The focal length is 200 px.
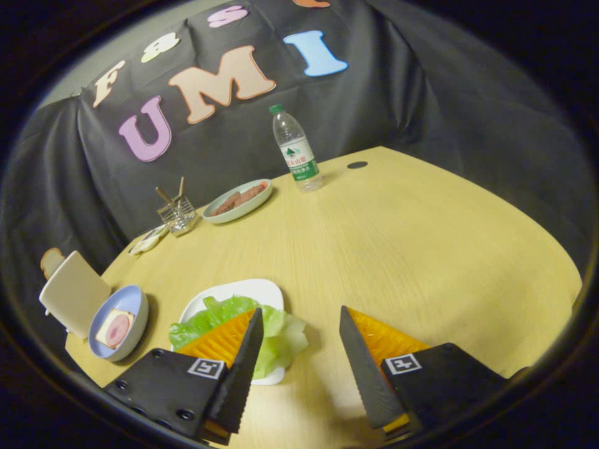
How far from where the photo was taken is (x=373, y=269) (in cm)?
20.2

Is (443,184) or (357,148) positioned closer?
(443,184)

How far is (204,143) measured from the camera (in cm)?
71.4

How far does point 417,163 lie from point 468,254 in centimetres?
35.9

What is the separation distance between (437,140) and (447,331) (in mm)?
874

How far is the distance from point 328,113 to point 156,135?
75.0 cm

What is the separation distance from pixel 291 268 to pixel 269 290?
0.052m

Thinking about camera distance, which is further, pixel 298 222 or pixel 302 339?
pixel 298 222

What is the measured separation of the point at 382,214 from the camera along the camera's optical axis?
288 millimetres

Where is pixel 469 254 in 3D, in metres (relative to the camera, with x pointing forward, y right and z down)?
(0.160, 0.182, 0.034)

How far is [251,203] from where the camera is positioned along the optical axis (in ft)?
1.521

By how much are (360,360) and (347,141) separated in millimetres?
750

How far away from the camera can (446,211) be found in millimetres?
237

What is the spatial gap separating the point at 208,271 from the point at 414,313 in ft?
1.016

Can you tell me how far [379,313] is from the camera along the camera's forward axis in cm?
15.2

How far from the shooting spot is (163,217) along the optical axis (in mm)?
515

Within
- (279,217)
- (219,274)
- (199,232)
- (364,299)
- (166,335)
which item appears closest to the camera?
(364,299)

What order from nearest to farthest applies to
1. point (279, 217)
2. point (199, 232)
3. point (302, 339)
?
1. point (302, 339)
2. point (279, 217)
3. point (199, 232)

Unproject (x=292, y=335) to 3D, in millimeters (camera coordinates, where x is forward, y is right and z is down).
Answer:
(137, -6, 98)

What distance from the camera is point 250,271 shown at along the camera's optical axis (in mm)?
277

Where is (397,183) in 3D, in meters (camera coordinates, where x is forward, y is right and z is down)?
(0.366, 0.193, -0.096)

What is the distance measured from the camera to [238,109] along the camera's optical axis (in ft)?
2.122

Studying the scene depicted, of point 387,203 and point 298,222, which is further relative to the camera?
point 298,222
